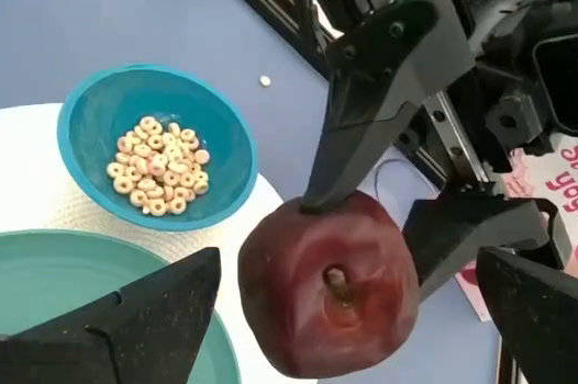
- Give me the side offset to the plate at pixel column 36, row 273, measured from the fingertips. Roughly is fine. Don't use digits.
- two hundred millimetres to the left
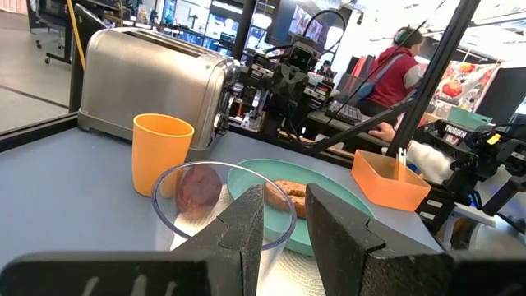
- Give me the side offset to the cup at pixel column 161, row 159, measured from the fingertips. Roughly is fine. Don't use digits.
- one hundred forty-nine millimetres to the left
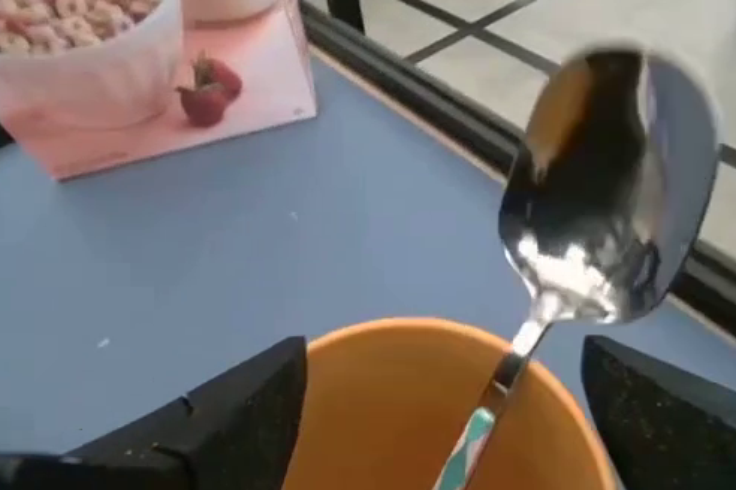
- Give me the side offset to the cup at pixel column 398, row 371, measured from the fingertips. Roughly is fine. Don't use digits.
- ten millimetres to the left
